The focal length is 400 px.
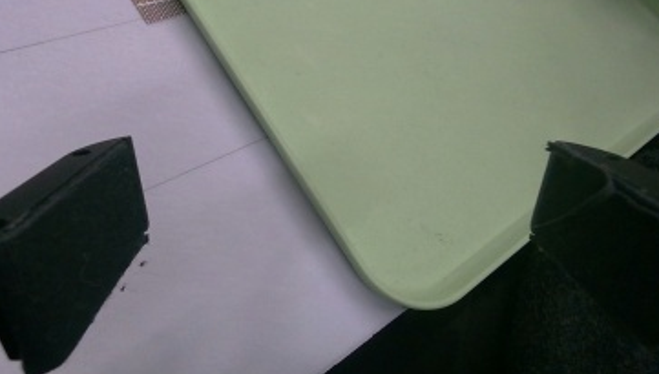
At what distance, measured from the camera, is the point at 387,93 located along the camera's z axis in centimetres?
23.3

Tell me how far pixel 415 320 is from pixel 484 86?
0.504 feet

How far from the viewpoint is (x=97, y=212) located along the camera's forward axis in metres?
0.070

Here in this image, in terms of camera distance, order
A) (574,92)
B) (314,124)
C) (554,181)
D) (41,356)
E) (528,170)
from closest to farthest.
(41,356), (554,181), (314,124), (528,170), (574,92)

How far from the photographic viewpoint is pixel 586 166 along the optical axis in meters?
0.075

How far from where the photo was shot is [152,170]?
0.174m

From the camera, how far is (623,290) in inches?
2.68

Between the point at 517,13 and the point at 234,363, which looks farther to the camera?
the point at 517,13

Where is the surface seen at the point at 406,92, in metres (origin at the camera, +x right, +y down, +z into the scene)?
(0.045, -0.056, 0.237)

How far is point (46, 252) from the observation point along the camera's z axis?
0.059m

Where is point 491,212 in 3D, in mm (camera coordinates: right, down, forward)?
(88, 14, 219)

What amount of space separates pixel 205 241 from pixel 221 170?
0.035m

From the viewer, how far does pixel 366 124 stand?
8.60 inches

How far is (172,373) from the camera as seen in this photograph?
0.144 meters

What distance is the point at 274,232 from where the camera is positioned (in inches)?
7.09

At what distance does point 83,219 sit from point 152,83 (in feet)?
0.478

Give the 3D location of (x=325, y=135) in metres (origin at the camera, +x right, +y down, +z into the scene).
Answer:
(-0.002, -0.027, 0.208)

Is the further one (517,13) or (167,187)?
(517,13)

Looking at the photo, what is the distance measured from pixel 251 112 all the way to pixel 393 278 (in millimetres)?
109

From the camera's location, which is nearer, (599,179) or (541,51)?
(599,179)

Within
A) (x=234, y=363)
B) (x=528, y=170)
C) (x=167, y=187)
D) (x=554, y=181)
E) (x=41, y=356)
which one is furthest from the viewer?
(x=528, y=170)

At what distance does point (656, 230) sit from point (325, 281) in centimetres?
13.1

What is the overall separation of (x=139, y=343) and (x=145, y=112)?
0.342 ft
